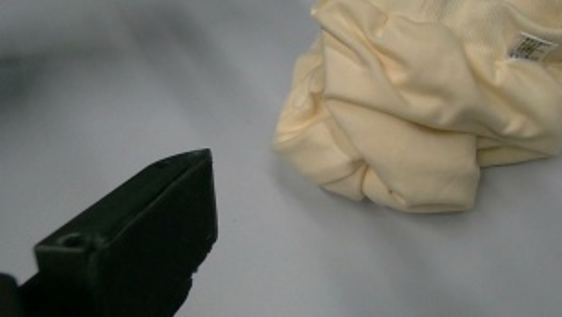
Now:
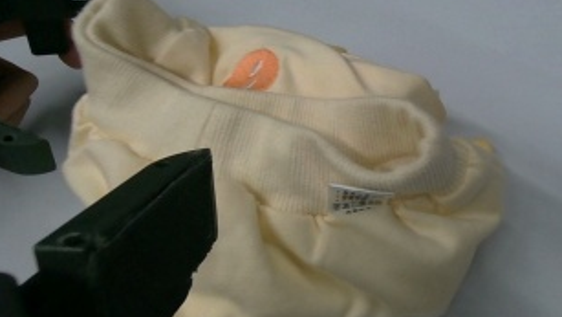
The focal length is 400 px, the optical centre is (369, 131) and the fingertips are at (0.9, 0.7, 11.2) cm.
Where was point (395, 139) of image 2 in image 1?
[556, 17]
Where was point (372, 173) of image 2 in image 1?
[547, 28]
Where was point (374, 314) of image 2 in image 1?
[523, 132]
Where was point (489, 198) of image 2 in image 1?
out of view
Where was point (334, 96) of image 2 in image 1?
out of view
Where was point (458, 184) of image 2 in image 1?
out of view
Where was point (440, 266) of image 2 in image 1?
out of view
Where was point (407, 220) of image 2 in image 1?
[554, 74]
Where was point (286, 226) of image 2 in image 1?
[479, 61]
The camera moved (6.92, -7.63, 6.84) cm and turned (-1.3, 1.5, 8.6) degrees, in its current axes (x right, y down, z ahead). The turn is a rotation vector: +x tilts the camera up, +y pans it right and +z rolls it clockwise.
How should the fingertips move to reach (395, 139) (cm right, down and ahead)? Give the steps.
Same point in image 1: (556, 17)
Lens distortion: small
Corrected for the turn = (556, 17) rotated by (1.3, -1.5, -8.6) degrees = (525, -17)
Parallax in y = -17 − 139 = -156 px
Pixels from centre = -17 − 131 = -148 px
Depth = (focal length × move down − pixels from centre × move ahead) ÷ parallax = (400 × (-7.63) − (-148) × 6.84) ÷ (-156) = (-3052 − (-1012.32)) ÷ (-156) = -2039.68 ÷ (-156) = 13.1 cm
Right of the camera = (x − centre x) × depth ÷ focal length = (395 − 369) × 13.1 ÷ 400 = 0.9 cm
Down from the camera = (y − centre y) × depth ÷ focal length = (139 − 131) × 13.1 ÷ 400 = 0.3 cm
Offset = (right, down, depth) − fingertips = (0.9, 0.3, 13.1) − (0.9, 0.7, 11.2) = (0.0, -0.4, 1.9) cm
Between the fingers? no
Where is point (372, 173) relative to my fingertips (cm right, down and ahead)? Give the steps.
Same point in image 1: (547, 28)
Lens distortion: small
Corrected for the turn = (547, 28) rotated by (1.3, -1.5, -8.6) degrees = (518, -5)
Parallax in y = -5 − 173 = -178 px
Pixels from centre = -5 − 131 = -136 px
Depth = (focal length × move down − pixels from centre × move ahead) ÷ parallax = (400 × (-7.63) − (-136) × 6.84) ÷ (-178) = (-3052 − (-930.24)) ÷ (-178) = -2121.76 ÷ (-178) = 11.9 cm
Right of the camera = (x − centre x) × depth ÷ focal length = (372 − 369) × 11.9 ÷ 400 = 0.1 cm
Down from the camera = (y − centre y) × depth ÷ focal length = (173 − 131) × 11.9 ÷ 400 = 1.2 cm
Offset = (right, down, depth) − fingertips = (0.1, 1.2, 11.9) − (0.9, 0.7, 11.2) = (-0.8, 0.5, 0.7) cm
Between the fingers? yes
